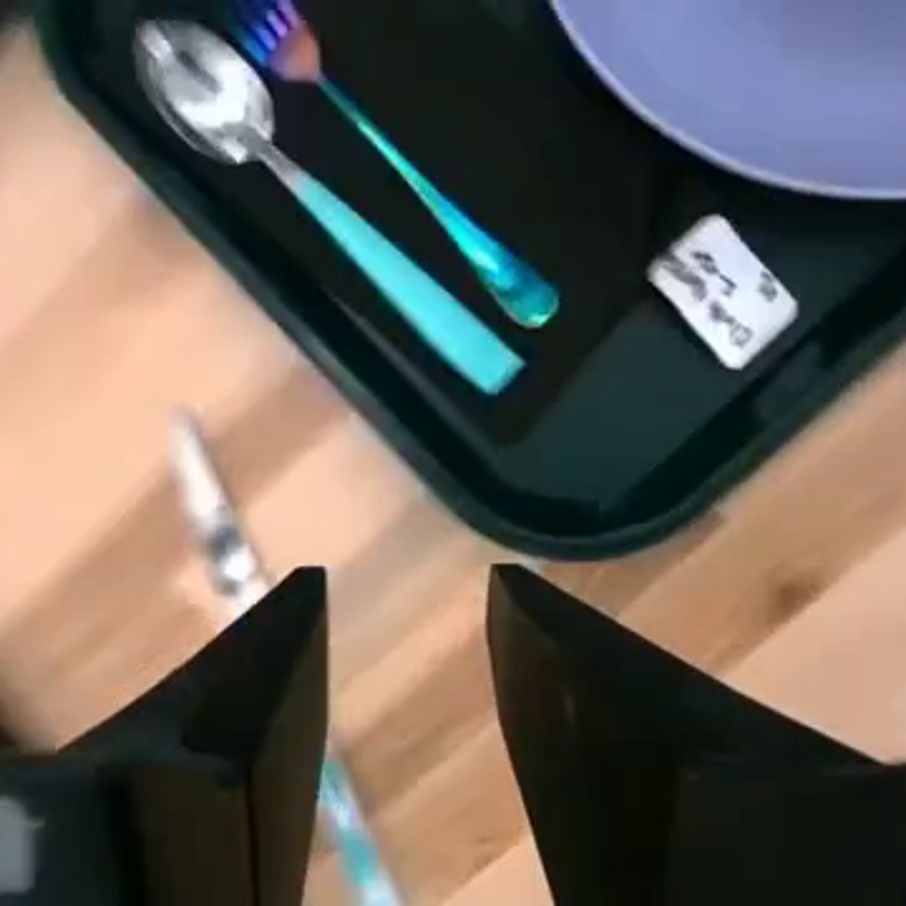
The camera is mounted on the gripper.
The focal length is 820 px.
<question>what move in the camera's directions, left/right, up/down and forward/back, gets the spoon at [190, 81] to where the white tag at [721, 285] is? (Unit: centimeters) A rough figure will do. Positive means left and up and forward.</question>
<answer>(-21, -9, -2)</answer>
<question>Would the white tag at [721, 285] be too wide for fingers opened to 6cm? (yes/no)</question>
<answer>No</answer>
